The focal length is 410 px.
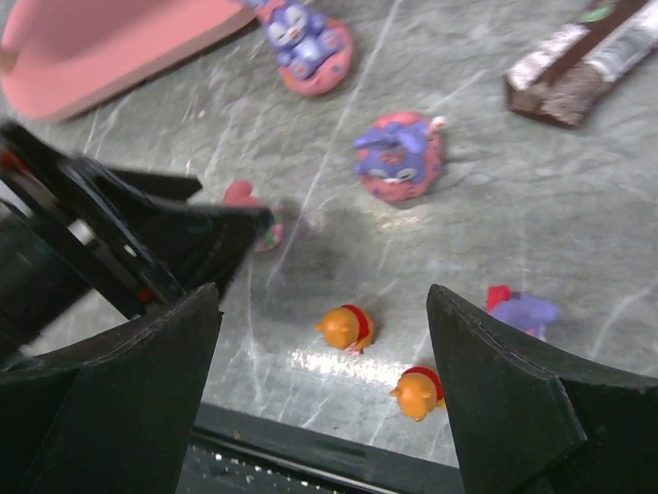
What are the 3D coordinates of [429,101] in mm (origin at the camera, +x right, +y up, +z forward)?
(66, 102, 288)

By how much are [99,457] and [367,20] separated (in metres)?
0.328

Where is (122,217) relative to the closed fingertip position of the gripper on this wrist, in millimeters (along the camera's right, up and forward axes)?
(-87, 30, 24)

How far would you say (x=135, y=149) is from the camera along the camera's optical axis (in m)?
0.404

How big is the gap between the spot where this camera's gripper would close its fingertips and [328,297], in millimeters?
157

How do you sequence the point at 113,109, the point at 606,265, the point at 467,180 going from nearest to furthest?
the point at 606,265 → the point at 467,180 → the point at 113,109

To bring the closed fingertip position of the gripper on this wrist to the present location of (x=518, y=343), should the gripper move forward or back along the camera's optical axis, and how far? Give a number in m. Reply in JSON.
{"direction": "back", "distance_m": 0.060}

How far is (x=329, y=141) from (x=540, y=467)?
0.279 m

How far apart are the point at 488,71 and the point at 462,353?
232mm

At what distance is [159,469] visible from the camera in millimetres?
101

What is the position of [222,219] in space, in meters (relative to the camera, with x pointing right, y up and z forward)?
(-0.064, 0.014, 0.225)

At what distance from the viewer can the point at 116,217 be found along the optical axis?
16.6 cm

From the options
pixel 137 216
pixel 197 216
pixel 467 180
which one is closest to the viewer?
pixel 137 216

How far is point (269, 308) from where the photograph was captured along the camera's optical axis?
0.325 meters

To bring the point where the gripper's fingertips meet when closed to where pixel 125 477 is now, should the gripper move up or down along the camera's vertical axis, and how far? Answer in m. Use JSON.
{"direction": "down", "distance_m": 0.031}

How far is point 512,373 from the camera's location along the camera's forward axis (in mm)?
76

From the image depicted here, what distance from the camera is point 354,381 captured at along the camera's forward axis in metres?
0.291

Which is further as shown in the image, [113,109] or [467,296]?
[113,109]

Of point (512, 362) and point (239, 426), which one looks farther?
point (239, 426)

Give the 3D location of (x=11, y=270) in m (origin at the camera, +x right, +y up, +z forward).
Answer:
(-0.146, -0.011, 0.179)

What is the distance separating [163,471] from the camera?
0.340ft

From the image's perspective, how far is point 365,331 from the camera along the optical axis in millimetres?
270

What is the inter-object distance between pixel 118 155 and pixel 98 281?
26.7 centimetres

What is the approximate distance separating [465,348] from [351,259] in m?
0.198

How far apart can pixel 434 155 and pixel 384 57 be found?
9.8 centimetres

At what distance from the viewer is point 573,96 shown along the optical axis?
23.3cm

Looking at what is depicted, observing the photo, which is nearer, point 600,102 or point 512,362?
point 512,362
